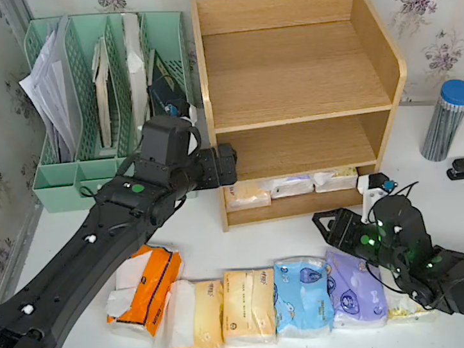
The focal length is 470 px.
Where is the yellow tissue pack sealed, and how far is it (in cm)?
(251, 293), 85.0 cm
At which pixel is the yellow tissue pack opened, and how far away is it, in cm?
(196, 315), 82.6 cm
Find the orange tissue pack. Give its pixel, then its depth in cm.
(156, 274), 85.7 cm
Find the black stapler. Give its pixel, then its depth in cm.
(463, 166), 106.2 cm
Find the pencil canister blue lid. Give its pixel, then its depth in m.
(455, 95), 0.974 m
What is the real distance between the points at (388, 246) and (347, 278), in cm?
19.7
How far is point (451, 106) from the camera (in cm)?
98.3
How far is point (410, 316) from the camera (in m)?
0.838
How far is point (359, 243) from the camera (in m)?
0.762
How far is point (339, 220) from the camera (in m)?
0.785
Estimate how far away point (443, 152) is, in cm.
109.9
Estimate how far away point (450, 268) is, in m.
0.640
